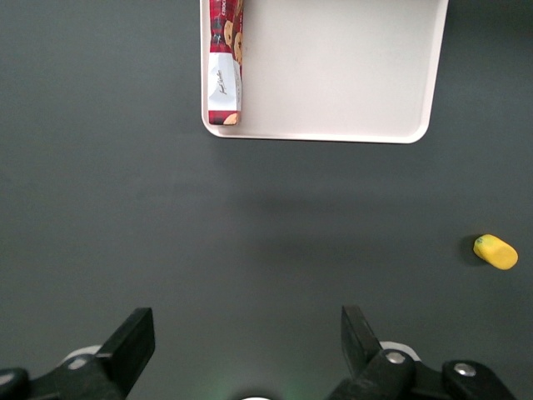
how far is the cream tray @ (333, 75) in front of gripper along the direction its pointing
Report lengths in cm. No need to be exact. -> 38 cm
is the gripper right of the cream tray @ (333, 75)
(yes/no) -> No
